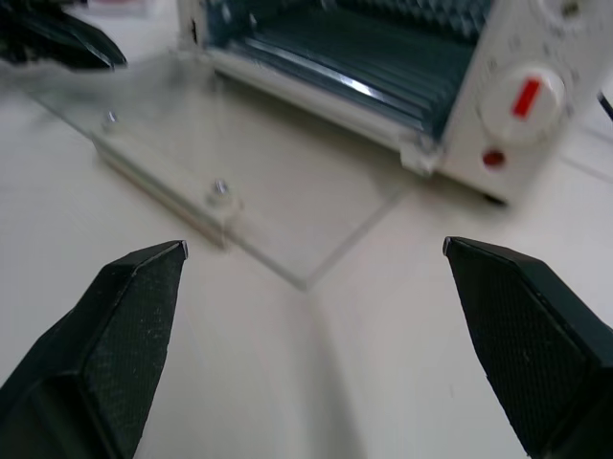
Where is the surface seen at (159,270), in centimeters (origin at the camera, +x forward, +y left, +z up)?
(8.5, 3.2, -1.0)

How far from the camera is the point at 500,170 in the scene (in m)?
0.232

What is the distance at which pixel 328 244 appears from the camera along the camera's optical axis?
0.233 metres

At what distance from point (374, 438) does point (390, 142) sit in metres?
0.186

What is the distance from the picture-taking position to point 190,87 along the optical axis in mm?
379

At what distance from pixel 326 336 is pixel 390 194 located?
12.8 cm

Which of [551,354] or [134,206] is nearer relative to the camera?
[551,354]

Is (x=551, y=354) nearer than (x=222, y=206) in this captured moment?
Yes

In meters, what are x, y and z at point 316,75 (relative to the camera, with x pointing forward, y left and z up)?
(0.310, -0.012, 0.126)

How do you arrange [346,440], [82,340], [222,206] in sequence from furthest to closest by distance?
[222,206]
[346,440]
[82,340]

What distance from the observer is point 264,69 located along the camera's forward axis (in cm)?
30.2

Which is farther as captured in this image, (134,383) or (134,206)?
(134,206)

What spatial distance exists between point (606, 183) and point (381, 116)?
0.195 metres

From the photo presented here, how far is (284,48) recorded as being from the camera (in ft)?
1.165

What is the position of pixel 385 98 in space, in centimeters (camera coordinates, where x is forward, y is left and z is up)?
(29.4, -6.6, 10.1)

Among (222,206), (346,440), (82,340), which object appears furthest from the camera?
(222,206)

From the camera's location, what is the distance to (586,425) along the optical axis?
0.057 metres

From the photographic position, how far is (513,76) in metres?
0.207

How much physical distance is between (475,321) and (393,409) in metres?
0.090

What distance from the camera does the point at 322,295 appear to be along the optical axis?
20.4 cm

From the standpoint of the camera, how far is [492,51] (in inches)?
8.31

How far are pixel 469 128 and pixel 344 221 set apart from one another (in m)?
0.098

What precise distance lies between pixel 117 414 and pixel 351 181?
0.786 feet
